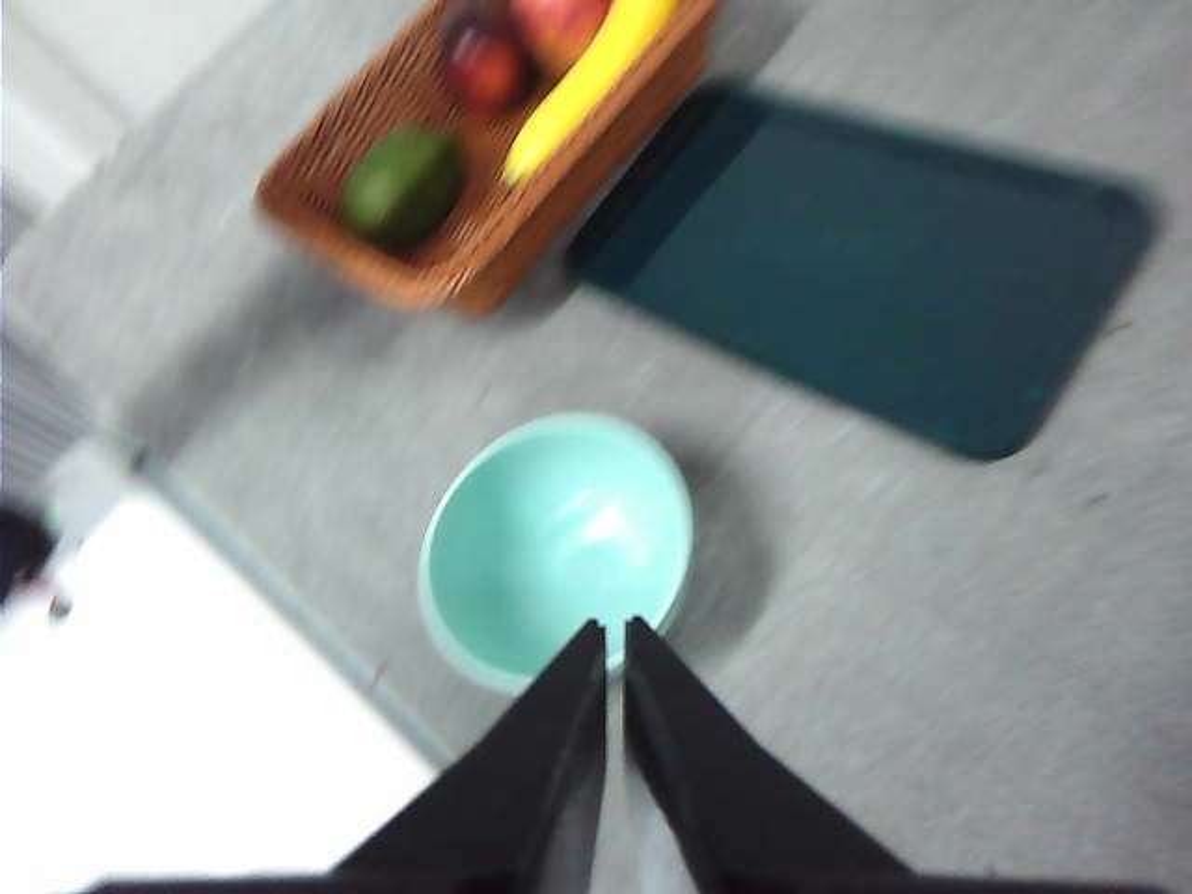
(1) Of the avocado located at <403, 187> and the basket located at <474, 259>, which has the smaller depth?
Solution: The basket
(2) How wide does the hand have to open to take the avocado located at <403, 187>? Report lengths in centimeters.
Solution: About 8.1 cm
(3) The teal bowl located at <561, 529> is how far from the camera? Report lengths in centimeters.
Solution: About 41.0 cm
